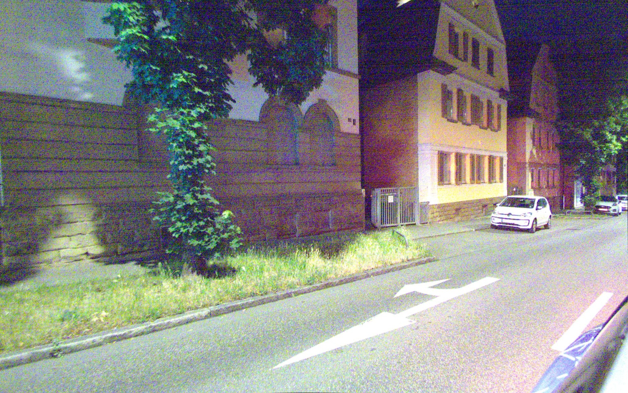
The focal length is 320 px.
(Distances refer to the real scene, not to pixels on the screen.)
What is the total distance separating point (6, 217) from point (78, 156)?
57.9 inches

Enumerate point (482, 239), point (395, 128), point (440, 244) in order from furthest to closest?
point (395, 128)
point (482, 239)
point (440, 244)

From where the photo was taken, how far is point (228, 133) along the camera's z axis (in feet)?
27.0

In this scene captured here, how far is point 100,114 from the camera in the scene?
6421mm

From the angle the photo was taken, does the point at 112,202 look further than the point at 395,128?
No

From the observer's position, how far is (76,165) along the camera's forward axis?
6185 millimetres

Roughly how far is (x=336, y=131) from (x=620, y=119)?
88.5ft

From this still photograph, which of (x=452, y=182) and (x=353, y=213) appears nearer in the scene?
(x=353, y=213)

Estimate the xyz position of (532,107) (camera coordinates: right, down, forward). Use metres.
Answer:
(15.50, -5.70, 22.55)

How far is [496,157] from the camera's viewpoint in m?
19.2

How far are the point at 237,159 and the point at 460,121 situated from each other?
41.2 ft

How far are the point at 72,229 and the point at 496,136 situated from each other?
20781mm

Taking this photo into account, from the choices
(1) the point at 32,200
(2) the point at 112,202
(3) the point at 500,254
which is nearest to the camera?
(1) the point at 32,200

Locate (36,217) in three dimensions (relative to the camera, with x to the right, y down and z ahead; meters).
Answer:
(-4.87, 0.42, 5.78)

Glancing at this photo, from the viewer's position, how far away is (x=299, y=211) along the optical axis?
31.7 feet

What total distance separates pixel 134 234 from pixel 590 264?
9816 millimetres

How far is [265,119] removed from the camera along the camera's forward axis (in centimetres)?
892

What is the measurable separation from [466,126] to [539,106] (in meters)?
12.5

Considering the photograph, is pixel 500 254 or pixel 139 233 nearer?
pixel 139 233

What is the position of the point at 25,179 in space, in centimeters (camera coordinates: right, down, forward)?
(-500, -22, 571)

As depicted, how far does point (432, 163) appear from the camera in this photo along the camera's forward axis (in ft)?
47.9

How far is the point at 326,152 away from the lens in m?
10.6

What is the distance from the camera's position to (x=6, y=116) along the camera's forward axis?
5.56 m
